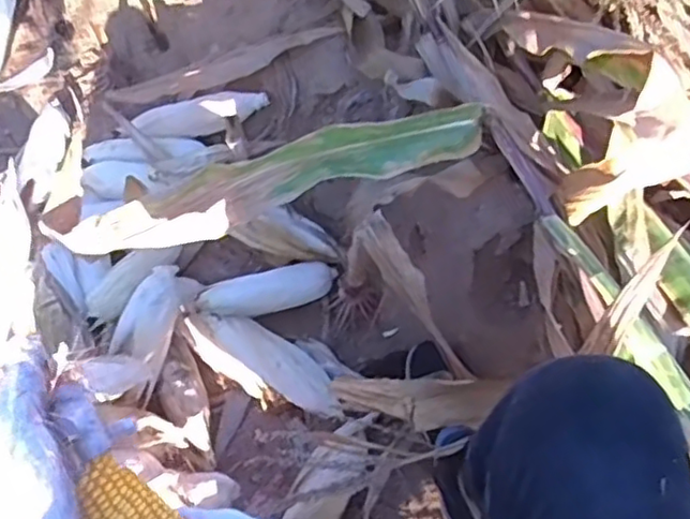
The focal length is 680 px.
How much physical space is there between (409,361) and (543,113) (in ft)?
1.384

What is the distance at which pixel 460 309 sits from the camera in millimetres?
951

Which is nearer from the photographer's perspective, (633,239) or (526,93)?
(633,239)

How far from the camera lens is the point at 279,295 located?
964 mm

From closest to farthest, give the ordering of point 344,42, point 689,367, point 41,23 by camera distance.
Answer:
point 689,367 → point 344,42 → point 41,23

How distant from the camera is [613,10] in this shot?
3.049 feet

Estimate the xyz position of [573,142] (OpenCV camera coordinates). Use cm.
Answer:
(33.2, -17.0, 98.1)

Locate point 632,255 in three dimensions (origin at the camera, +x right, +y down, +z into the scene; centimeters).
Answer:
(35.9, -0.5, 84.5)

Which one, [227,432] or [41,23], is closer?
[227,432]

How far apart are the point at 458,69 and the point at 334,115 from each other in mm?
203

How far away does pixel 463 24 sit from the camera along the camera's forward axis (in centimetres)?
111.3

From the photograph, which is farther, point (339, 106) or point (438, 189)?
point (339, 106)

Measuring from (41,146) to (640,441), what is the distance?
38.77 inches

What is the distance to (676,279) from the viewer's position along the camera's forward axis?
2.735 feet

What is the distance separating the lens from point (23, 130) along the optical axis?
1.152 metres

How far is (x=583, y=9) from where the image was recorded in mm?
1007

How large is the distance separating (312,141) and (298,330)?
305mm

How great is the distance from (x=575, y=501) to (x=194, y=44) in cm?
98.6

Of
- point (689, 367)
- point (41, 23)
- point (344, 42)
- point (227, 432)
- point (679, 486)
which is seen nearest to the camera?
point (679, 486)

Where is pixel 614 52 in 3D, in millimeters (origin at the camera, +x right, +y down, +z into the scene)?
(327, -252, 822)

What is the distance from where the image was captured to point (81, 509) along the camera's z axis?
424 mm

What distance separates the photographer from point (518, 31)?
995 millimetres

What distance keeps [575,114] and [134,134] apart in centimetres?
65.7
